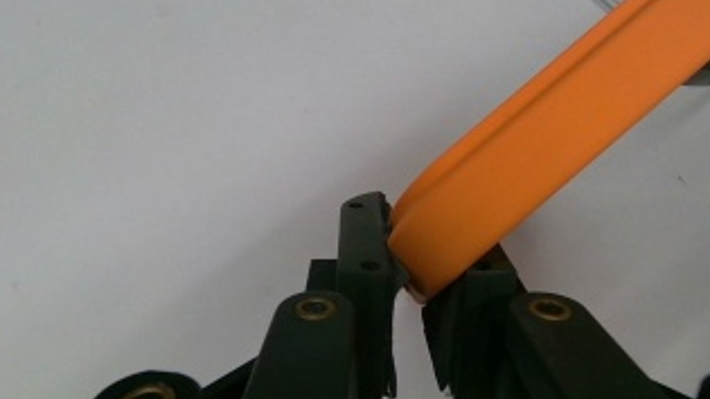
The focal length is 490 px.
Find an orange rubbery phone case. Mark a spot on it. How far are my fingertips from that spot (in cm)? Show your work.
Where the fingertips would meet: pixel (417, 245), depth ≈ 11.2 cm
Orange rubbery phone case: pixel (506, 167), depth ≈ 8.9 cm
Ahead = object depth − fingertip depth = 8.9 − 11.2 = -2.3 cm
Right of the fingertips ≈ 1.4 cm
Down from the fingertips ≈ -1.5 cm
Straight-line distance = √(ahead² + right² + down²) = √((-2.3)² + 1.4² + (-1.5)²) = 3.1 cm
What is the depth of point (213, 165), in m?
0.233
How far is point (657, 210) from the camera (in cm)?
23.3
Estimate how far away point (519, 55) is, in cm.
25.5
